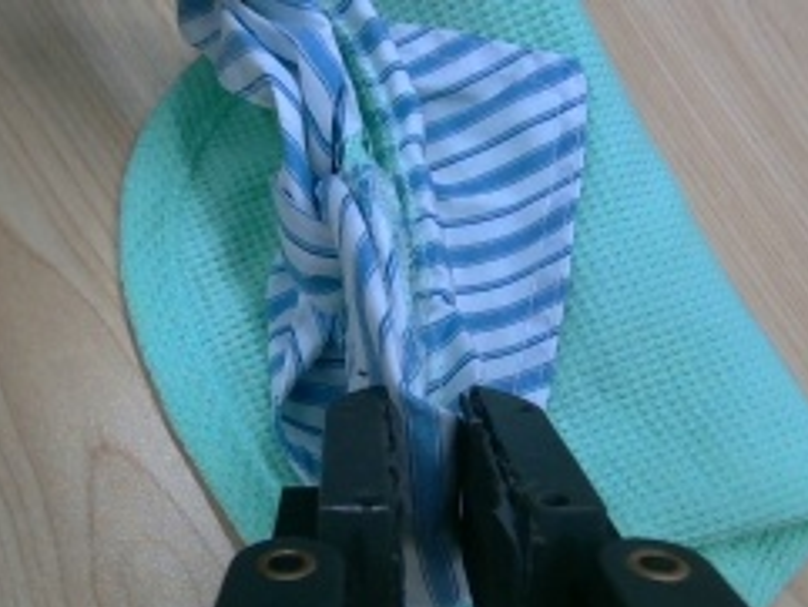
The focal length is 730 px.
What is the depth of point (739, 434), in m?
0.15
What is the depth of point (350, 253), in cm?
9.8
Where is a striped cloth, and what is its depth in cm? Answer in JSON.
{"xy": [420, 155], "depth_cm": 12.1}
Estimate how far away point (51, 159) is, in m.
0.16
